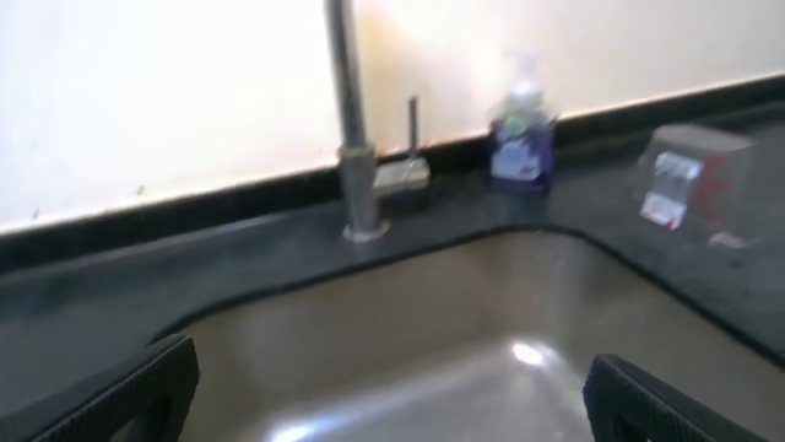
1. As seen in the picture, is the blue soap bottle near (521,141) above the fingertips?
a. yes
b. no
a
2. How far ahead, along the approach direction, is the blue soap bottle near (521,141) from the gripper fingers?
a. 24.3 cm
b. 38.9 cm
b
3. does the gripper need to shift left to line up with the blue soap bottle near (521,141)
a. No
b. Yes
a
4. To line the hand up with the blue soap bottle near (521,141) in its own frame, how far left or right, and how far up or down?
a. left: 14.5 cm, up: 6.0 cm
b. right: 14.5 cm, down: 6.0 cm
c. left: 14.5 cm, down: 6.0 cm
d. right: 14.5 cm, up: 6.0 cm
b
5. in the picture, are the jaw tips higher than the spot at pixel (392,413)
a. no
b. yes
b
